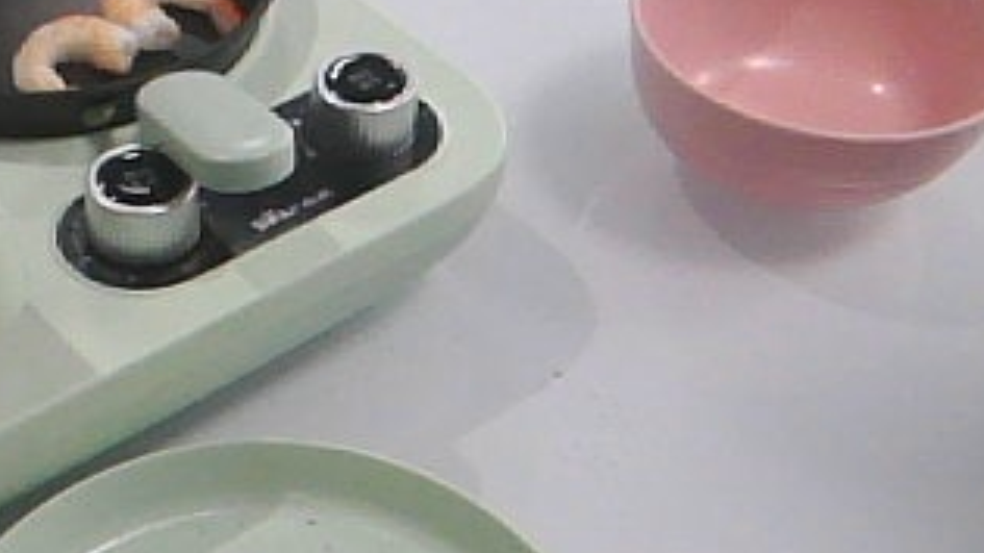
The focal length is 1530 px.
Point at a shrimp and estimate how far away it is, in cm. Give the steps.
Position in the image: (76, 39)
Opposite edges: (12, 66), (133, 34)
Apparent span = √((133 − 12)² + (66 − 34)²) = 125 px
Real span ≈ 4.2 cm
Depth = focal length × real span ÷ apparent span = 1530 × 4.2 ÷ 125 = 51.4 cm
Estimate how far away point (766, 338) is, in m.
0.52
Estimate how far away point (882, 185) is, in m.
0.52
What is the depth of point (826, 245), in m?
0.55
